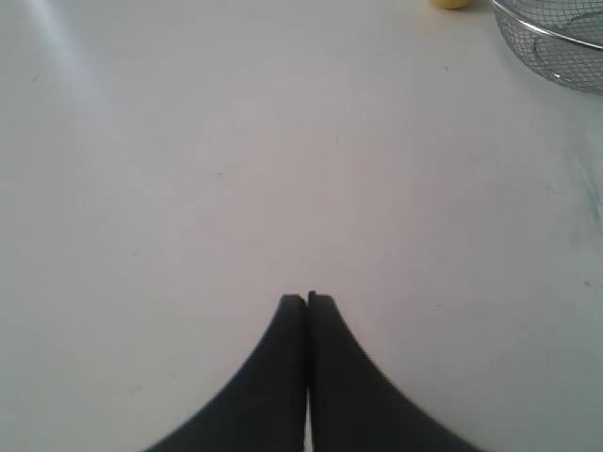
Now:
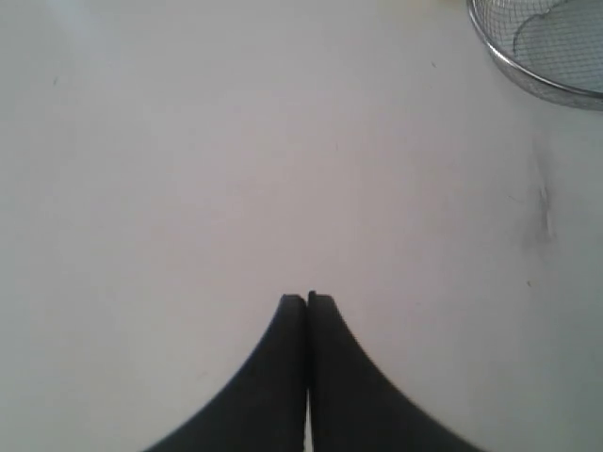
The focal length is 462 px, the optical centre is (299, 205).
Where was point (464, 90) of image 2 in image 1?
[482, 88]
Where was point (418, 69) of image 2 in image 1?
[430, 69]
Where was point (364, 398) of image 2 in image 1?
on the gripper
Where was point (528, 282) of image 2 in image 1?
[584, 283]
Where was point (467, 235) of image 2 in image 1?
[497, 227]
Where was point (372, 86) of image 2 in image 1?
[377, 82]
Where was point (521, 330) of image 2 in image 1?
[582, 342]
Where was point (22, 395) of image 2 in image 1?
out of view
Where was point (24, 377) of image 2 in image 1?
out of view
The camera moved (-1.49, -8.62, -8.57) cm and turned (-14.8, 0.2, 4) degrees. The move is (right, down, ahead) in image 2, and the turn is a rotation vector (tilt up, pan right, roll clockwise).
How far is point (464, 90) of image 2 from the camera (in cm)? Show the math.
Same point in image 1: (482, 88)
Lens distortion: small
Corrected for the turn = (482, 88) rotated by (14.8, -0.2, -4) degrees = (487, -65)
Parallax in y = -65 - 90 = -155 px
Pixels from centre = -65 - 205 = -270 px
Depth = (focal length * move down - pixels from centre * move ahead) / parallax = (462 * (-8.62) - (-270) * (-8.57)) / (-155) = (-3982.44 - 2313.9) / (-155) = -6296.34 / (-155) = 40.6 cm
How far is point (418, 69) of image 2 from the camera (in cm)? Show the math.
Same point in image 1: (430, 69)
Lens distortion: small
Corrected for the turn = (430, 69) rotated by (14.8, -0.2, -4) degrees = (429, -85)
Parallax in y = -85 - 69 = -154 px
Pixels from centre = -85 - 205 = -290 px
Depth = (focal length * move down - pixels from centre * move ahead) / parallax = (462 * (-8.62) - (-290) * (-8.57)) / (-154) = (-3982.44 - 2485.3) / (-154) = -6467.74 / (-154) = 42.0 cm
